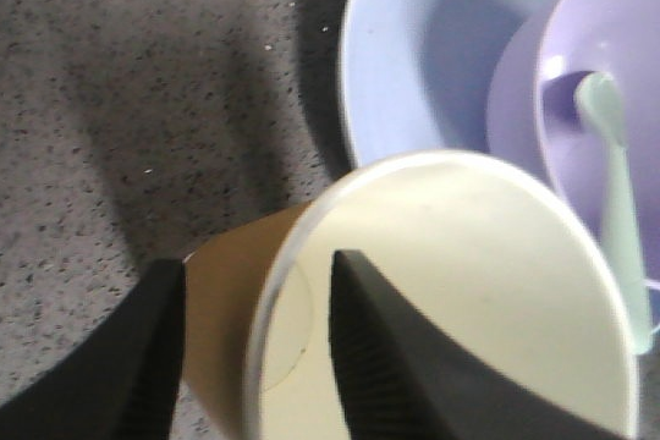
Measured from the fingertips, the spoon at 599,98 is 24.1cm away.
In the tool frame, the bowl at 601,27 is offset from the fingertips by 16.5cm right, 1.4cm up and 18.6cm forward.
